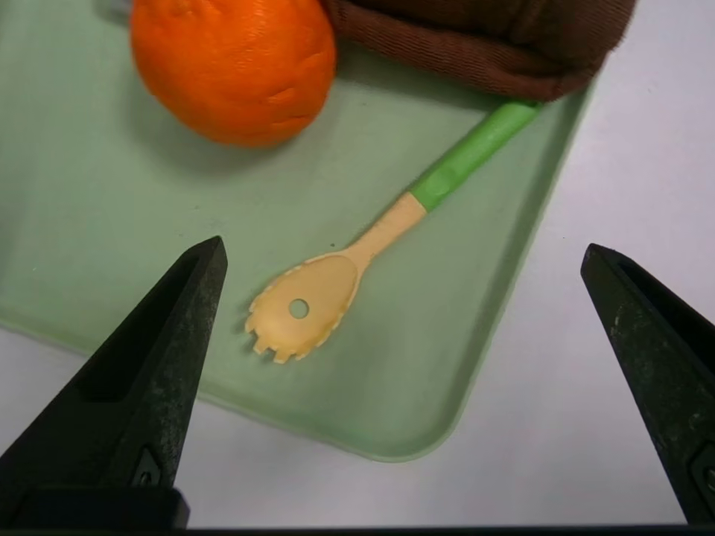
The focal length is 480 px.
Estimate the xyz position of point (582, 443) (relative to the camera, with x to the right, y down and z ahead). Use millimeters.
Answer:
(116, 90, 242)

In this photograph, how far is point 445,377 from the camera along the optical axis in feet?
0.781

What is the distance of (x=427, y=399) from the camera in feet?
0.783

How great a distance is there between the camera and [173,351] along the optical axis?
0.287ft

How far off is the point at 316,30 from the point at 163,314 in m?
0.129

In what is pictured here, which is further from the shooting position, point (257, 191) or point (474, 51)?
point (257, 191)

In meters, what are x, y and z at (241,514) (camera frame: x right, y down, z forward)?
(-0.059, 0.126, 0.245)

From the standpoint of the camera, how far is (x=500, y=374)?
0.240 meters

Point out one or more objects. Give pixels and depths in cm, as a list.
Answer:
- green-handled pasta spoon (373, 243): 22.2 cm

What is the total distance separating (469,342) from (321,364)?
0.074 meters

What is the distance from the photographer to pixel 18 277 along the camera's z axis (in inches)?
9.27

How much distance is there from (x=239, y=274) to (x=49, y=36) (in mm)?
143

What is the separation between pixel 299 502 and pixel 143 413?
0.195 meters

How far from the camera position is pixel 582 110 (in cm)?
22.5

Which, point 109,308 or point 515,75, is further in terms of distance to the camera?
point 109,308

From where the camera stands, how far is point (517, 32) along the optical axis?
193 millimetres

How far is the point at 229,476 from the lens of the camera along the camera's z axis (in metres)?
0.244
